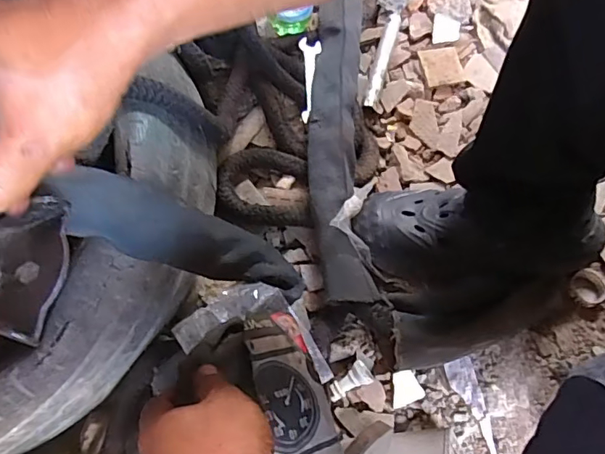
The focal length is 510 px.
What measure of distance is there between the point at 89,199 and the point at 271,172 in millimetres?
304

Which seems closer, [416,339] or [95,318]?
[95,318]

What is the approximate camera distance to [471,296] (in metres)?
0.555

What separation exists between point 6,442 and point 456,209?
18.42 inches

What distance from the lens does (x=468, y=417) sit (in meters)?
0.538

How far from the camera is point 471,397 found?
536mm

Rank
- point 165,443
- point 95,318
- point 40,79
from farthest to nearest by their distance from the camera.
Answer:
point 95,318
point 165,443
point 40,79

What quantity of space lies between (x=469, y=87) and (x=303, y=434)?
1.816ft

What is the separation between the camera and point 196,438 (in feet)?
0.856

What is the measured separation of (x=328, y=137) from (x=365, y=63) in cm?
20.6

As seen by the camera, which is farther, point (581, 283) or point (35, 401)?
point (581, 283)

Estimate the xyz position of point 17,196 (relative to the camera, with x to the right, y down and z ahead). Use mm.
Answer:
(-126, -14, 225)

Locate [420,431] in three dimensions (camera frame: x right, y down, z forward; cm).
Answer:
(12.2, 21.1, 52.8)

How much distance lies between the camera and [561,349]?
0.574 m

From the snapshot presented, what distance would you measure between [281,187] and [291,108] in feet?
0.433

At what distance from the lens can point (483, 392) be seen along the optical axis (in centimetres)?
54.0

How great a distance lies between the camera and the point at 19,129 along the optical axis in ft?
0.698

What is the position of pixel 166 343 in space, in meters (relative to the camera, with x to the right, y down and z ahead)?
(-0.133, 0.114, 0.500)

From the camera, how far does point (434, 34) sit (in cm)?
78.6

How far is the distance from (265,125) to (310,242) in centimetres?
17.4

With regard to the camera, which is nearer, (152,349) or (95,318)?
(95,318)

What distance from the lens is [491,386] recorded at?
0.546 meters

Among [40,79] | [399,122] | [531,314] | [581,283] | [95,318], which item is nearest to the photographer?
[40,79]
